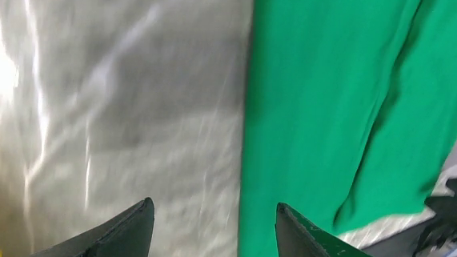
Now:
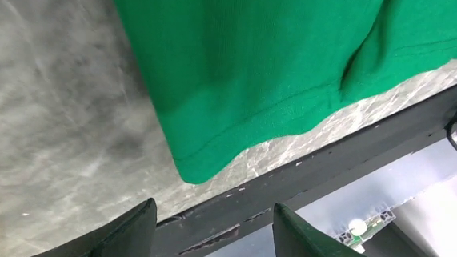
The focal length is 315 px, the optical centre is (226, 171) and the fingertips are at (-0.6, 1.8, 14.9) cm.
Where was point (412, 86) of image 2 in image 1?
[379, 226]
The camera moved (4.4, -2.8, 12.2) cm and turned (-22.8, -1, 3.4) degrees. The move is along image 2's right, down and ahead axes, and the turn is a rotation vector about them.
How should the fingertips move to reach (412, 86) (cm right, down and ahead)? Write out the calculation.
Match in image 1: (379, 226)
Lens distortion: small
Without the rotation = (379, 226) rotated by (22.8, 1, -3.4) degrees = (388, 89)
Disparity in x = 388 - 412 = -24 px
Pixels from centre = 388 - 226 = 162 px
Depth = (focal length · move right - pixels from centre · move ahead) / disparity = (315 · 4.4 - 162 · 12.2) / (-24) = (1386 - 1976.4) / (-24) = -590.4 / (-24) = 24.6 cm
Right of the camera ≈ 14.8 cm
Down from the camera ≈ -6.7 cm
From the fingertips = (right, down, depth) - fingertips = (14.8, -6.7, 24.6) - (-0.6, 1.8, 14.9) = (15.4, -8.5, 9.7) cm
Between the fingers? no
